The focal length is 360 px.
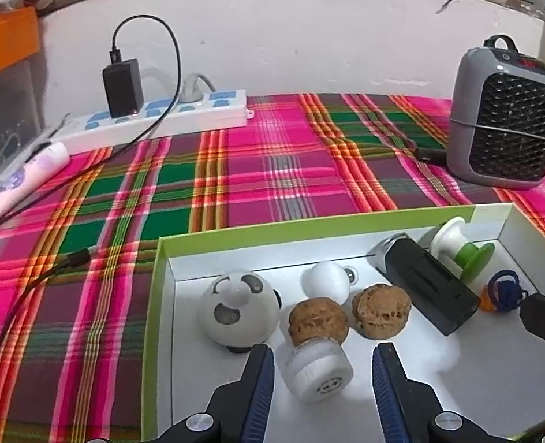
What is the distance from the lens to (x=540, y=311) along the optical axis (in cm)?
11.8

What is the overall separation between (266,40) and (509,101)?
0.38 m

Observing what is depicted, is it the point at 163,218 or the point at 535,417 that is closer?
the point at 535,417

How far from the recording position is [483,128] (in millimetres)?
260

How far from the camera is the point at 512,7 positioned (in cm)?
45.9

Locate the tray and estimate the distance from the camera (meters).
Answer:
(161, 310), 0.174 meters

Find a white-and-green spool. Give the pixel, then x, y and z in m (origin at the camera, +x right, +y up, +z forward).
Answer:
(460,245), at (0.114, -0.013, 0.194)

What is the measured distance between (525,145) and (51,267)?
16.09 inches

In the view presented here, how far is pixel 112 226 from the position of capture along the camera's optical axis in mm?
267

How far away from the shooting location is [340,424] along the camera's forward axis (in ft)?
0.46

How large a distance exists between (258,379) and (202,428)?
0.086ft

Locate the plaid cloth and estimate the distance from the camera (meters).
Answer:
[264,159], 0.338 meters

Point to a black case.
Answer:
(429, 281)

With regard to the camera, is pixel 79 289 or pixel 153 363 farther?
pixel 79 289

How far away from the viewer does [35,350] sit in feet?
0.58

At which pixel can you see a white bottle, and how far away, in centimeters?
(317, 370), 13.8 centimeters

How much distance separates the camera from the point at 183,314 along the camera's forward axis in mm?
194

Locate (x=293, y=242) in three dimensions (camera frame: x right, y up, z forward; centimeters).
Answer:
(1.2, -1.2, 20.9)

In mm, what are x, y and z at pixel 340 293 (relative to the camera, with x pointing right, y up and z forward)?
(35, -37, 180)

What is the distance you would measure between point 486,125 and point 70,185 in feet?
1.32

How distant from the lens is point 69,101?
514mm

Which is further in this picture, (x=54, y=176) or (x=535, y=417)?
(x=54, y=176)

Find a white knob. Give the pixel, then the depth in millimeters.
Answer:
(326, 276), 185 millimeters
